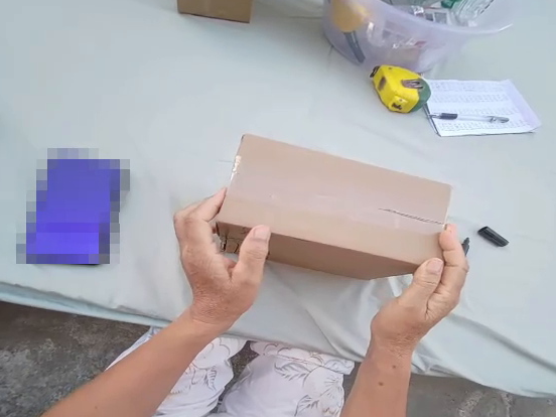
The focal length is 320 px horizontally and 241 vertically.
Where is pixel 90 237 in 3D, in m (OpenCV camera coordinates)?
(-0.211, 0.045, 0.369)

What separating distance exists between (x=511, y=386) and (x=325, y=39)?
75.4 cm

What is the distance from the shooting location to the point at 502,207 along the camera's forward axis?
52.4 cm

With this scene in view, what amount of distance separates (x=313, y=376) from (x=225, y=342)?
0.392ft

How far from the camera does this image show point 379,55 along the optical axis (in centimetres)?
60.4

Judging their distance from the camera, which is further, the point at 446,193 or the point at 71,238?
the point at 71,238

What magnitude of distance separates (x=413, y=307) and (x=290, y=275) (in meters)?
0.177

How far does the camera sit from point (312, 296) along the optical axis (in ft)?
1.262

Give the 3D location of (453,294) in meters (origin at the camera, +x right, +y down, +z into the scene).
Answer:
(0.154, 0.098, 0.265)

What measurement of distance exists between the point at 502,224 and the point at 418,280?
0.334m

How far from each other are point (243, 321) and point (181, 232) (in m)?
0.181

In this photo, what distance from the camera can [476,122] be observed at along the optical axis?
602 mm

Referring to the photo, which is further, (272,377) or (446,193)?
(272,377)

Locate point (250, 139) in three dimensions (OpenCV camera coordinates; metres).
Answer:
(-0.023, -0.076, 0.302)

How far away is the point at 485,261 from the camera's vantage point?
0.465 metres

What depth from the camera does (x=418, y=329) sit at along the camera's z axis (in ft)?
0.845

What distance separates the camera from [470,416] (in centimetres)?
75.9

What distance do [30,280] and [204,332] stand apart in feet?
0.712

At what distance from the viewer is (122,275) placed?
0.351 m

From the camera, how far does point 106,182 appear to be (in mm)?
384
